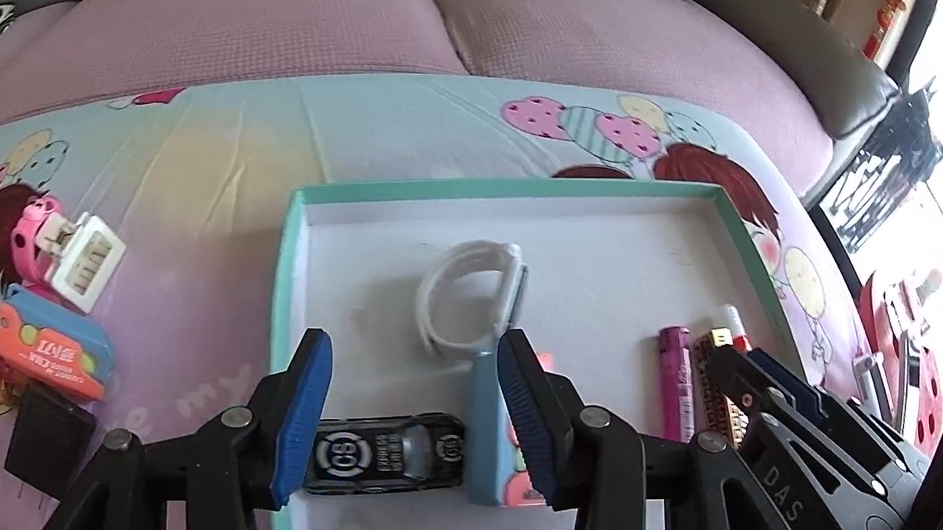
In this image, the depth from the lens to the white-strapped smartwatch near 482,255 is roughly 19.8 cm.
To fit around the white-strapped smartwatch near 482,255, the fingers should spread 4.8 cm.
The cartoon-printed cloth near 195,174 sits 25.0 cm from the camera.
